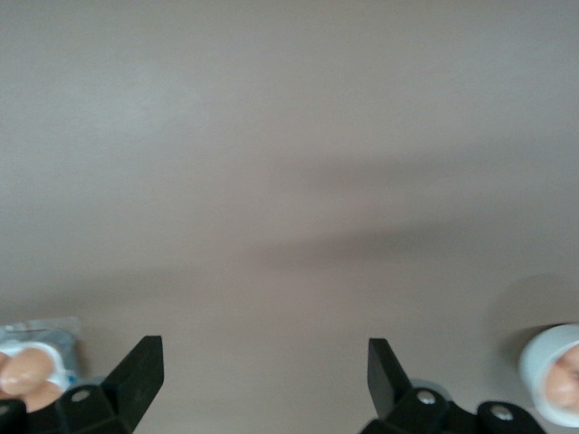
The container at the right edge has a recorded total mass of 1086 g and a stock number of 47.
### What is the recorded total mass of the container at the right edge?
1086 g

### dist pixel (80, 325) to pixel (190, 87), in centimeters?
30.4 centimetres

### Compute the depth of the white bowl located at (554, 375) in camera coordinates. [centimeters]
38.9 centimetres

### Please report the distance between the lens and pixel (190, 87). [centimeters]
34.6 centimetres

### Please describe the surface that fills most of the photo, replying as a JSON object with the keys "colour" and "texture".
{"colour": "grey", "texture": "smooth"}

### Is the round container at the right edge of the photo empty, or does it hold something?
It holds rounded, light brown objects that resemble eggs.

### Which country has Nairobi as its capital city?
Kenya

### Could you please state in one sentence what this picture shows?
The picture shows a smooth grey surface with two black gripper fingers at the bottom and pale containers of light brown, egg-like objects near the lower left and lower right edges.

